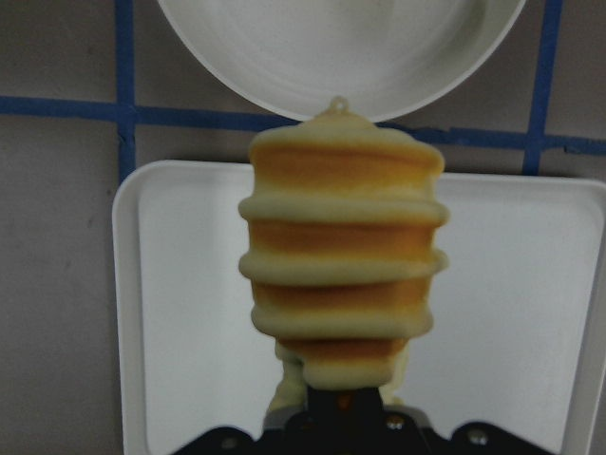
What distance is pixel column 546, row 305 from the camera at? [centimeters] Roughly is fine. Digits only.
28
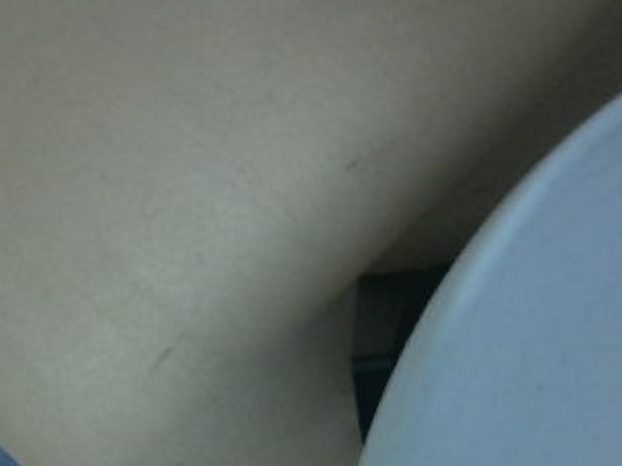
What distance is pixel column 363, row 428 from the camera at? [centimeters] Roughly is fine. Digits only.
19
